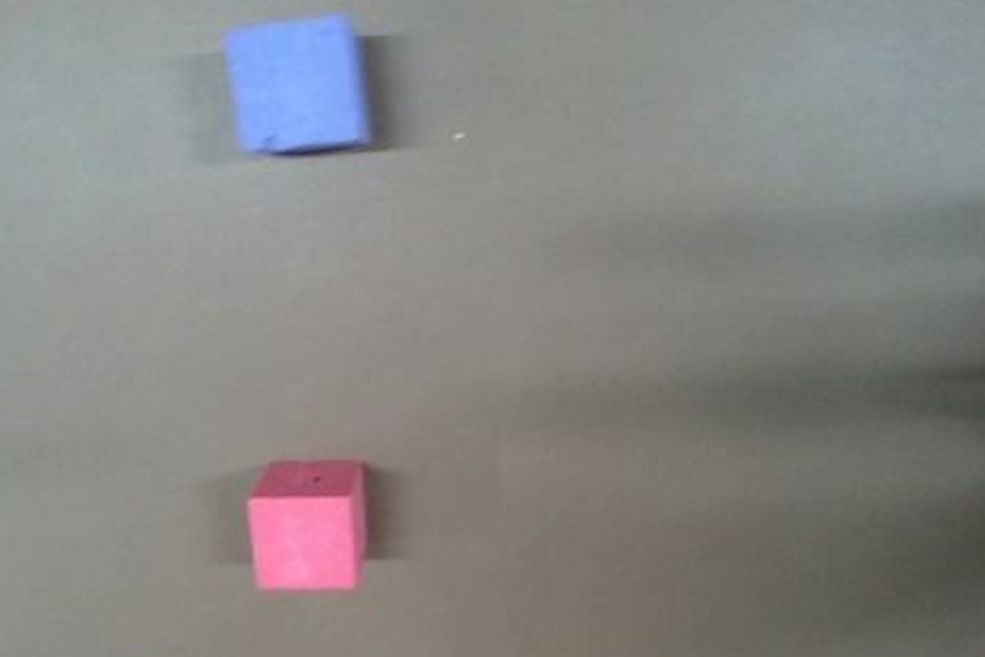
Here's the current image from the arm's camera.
Input: Estimate how far from the lens the block at <297, 70> is.
Output: Roughly 16.0 inches
Input: Jaw opening for the block at <297, 70>?
Output: Roughly 2.5 inches
